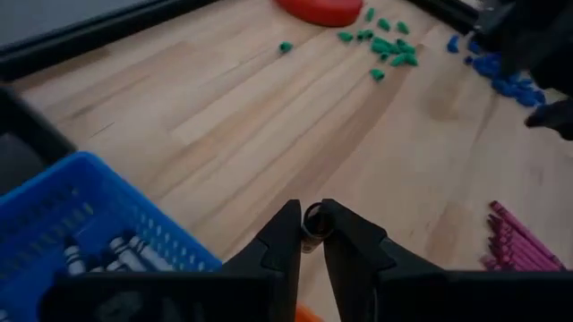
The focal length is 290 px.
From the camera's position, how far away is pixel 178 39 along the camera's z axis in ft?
1.114

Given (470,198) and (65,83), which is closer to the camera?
(65,83)

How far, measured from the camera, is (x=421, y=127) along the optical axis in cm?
35.8

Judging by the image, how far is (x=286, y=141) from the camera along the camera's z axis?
0.296 metres

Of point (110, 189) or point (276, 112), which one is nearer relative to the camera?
point (110, 189)

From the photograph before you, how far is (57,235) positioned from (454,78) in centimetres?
50.7

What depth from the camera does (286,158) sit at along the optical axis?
0.285 metres

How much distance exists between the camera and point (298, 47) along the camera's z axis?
0.386m

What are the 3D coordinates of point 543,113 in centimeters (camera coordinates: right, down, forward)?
(14.1, -2.8, 15.9)

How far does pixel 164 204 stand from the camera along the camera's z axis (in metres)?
0.232

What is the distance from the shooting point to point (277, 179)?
0.270 metres

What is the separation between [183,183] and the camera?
245 mm

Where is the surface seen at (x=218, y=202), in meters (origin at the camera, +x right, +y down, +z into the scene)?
(-0.059, 0.033, 0.244)

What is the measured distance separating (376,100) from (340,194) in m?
0.152

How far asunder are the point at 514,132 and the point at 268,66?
0.349 metres

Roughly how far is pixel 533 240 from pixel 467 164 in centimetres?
9.9

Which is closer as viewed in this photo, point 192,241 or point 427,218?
point 192,241

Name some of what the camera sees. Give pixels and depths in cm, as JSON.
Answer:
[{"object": "blue basket", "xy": [55, 192], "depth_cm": 17.8}]
